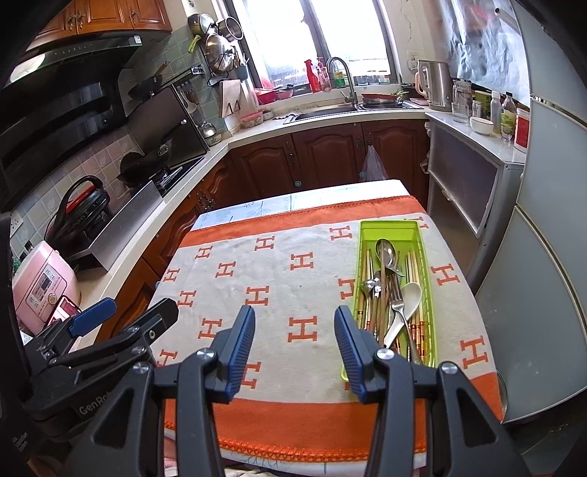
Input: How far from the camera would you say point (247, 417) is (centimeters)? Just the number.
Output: 24.7
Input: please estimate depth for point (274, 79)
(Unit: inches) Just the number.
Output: 52.3
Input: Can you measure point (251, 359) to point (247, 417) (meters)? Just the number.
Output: 0.095
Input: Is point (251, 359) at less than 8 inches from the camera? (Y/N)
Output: N.
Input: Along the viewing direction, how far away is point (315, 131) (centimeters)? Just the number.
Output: 101.1
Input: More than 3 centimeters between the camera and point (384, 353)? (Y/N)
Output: Y.
